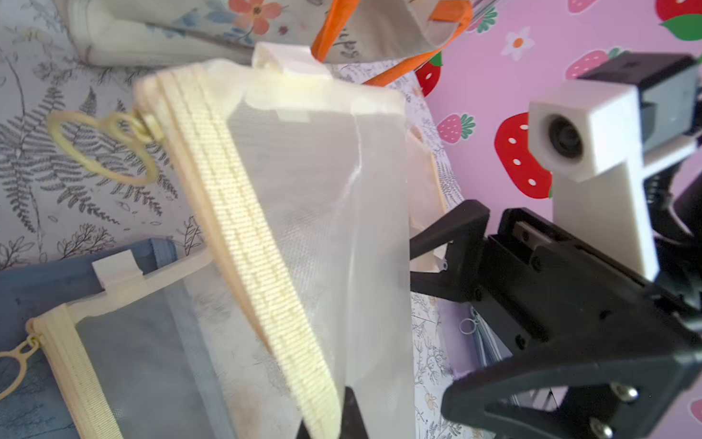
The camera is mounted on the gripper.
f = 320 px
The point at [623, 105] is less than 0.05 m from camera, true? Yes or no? No.
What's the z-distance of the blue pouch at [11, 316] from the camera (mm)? 162 mm.
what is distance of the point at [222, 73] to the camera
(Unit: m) 0.07 m.
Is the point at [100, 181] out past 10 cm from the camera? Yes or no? Yes.
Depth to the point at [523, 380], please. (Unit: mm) 132 mm.
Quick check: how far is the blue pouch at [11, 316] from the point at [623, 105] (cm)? 30 cm.
